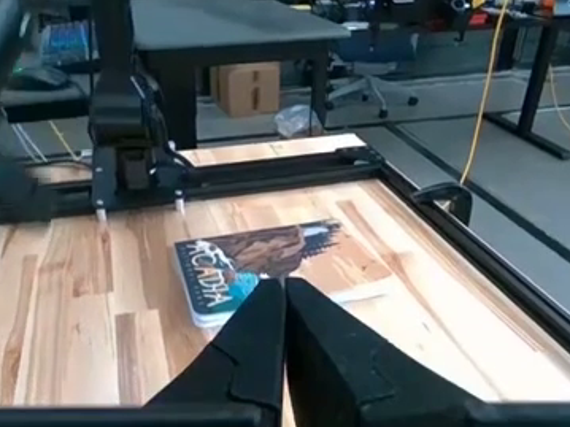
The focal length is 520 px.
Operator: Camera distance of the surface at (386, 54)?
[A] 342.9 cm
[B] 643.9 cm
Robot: [A] 342.9 cm
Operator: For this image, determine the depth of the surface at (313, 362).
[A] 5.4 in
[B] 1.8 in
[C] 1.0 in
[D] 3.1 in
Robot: [D] 3.1 in
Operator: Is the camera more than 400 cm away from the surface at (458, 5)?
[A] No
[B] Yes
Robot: [A] No
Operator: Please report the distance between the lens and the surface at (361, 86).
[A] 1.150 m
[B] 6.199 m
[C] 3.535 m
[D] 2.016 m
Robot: [C] 3.535 m
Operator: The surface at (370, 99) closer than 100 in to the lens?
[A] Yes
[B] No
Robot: [B] No
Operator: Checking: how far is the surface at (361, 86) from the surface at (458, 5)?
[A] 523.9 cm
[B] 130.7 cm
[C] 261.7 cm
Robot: [B] 130.7 cm
